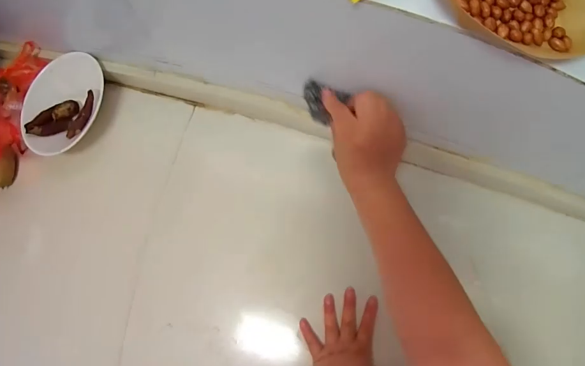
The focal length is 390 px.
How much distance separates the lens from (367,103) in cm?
41.9

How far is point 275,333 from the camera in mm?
549

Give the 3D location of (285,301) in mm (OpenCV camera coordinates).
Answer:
(-14, 178, 573)

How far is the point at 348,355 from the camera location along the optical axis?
1.614ft

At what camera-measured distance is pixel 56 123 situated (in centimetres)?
59.2

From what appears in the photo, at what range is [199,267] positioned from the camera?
0.572 metres

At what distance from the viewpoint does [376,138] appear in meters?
0.420

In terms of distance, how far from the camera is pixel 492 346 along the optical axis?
30.6 cm

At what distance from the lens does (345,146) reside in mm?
435

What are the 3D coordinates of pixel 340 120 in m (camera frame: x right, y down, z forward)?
(0.053, -0.070, 0.438)

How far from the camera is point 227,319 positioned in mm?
549
